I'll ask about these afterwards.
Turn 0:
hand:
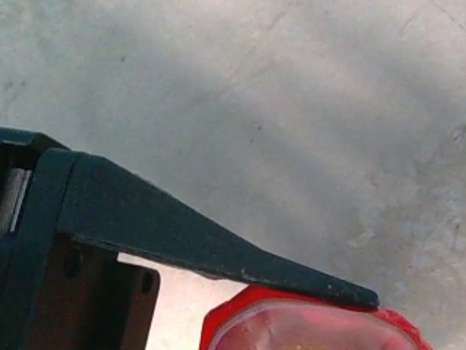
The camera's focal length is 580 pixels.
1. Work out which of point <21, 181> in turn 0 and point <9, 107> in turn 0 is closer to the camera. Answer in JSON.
{"value": "point <21, 181> in turn 0"}
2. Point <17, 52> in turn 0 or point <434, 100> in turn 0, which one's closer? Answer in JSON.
{"value": "point <434, 100> in turn 0"}
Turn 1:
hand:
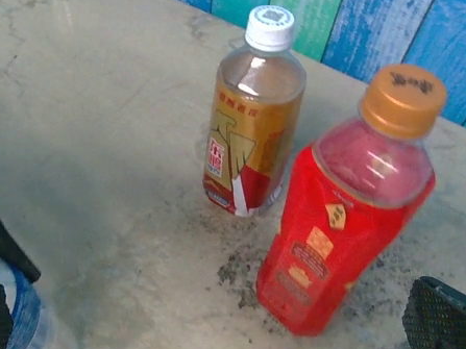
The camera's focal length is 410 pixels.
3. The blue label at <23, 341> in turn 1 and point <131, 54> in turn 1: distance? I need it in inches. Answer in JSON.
{"value_in": 15.8}
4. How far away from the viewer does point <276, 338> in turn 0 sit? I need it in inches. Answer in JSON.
{"value_in": 4.9}
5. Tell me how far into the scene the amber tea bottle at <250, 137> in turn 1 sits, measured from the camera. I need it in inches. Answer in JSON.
{"value_in": 11.9}
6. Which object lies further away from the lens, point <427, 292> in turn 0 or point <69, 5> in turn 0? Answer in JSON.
{"value": "point <69, 5> in turn 0"}
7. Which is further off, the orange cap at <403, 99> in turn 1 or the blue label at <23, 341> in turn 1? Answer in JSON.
{"value": "blue label"}
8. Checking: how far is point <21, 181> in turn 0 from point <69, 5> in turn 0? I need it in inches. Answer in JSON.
{"value_in": 10.2}
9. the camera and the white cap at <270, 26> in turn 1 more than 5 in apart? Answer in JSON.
{"value": true}
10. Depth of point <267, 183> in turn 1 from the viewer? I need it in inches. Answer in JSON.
{"value_in": 13.5}
